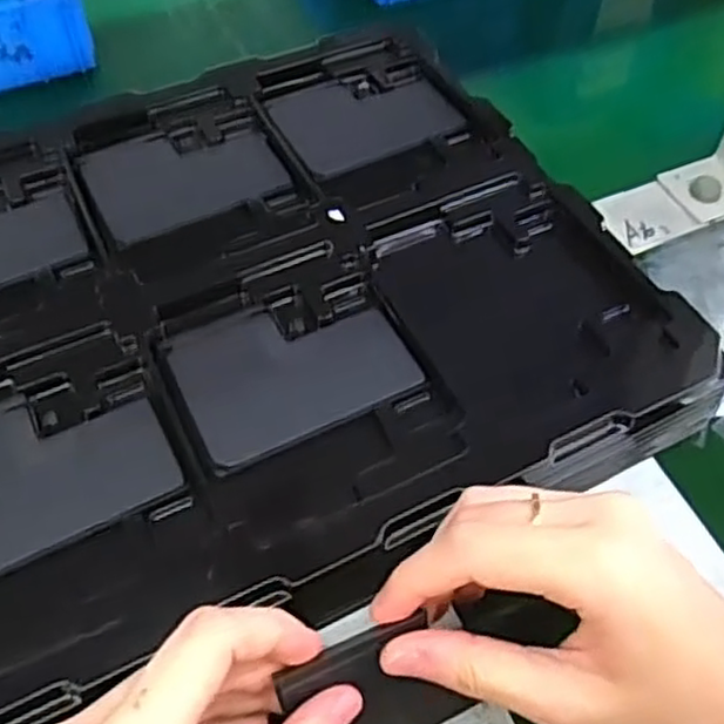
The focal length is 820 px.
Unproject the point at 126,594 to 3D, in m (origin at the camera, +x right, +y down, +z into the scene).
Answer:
(-0.079, 0.077, 0.282)

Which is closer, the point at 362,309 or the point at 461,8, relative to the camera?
the point at 362,309

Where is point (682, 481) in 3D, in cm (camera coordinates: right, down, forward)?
(13.7, 5.0, 35.5)

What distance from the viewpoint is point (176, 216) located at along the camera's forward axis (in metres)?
0.391

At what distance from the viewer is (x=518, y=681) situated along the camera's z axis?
24.4 centimetres

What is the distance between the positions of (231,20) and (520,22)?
0.751 feet

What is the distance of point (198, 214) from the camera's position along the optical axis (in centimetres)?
39.2

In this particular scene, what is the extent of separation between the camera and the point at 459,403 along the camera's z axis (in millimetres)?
324

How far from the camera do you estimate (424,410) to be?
327 millimetres

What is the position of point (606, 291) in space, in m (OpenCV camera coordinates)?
(0.107, -0.032, 0.358)

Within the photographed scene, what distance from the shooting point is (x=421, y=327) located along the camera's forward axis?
347 mm

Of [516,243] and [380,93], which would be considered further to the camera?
[380,93]

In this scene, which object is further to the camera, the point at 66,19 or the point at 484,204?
the point at 66,19

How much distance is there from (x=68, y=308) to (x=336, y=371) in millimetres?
120

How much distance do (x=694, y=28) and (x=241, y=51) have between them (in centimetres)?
39.1

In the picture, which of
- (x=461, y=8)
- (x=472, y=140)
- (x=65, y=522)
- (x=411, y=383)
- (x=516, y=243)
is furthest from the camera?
(x=461, y=8)

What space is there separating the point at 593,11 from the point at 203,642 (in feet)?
1.878

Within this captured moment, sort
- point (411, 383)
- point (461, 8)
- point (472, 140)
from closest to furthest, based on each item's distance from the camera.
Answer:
point (411, 383), point (472, 140), point (461, 8)

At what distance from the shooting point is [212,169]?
408 millimetres

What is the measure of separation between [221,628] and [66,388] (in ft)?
0.484

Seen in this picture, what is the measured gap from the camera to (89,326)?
1.131 feet

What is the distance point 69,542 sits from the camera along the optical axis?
0.296 meters

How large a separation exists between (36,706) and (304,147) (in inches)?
10.81
